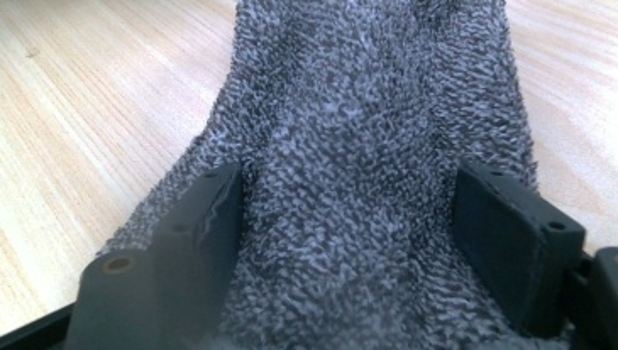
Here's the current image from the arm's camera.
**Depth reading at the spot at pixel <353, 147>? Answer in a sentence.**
The estimated depth of the spot at pixel <353, 147> from the camera is 9.2cm.

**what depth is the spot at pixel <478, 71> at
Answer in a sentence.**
The photo places the spot at pixel <478, 71> at a depth of 11.3cm.

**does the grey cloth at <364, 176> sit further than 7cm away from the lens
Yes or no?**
yes

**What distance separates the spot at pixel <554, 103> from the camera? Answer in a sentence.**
The spot at pixel <554, 103> has a depth from the camera of 12.8cm.

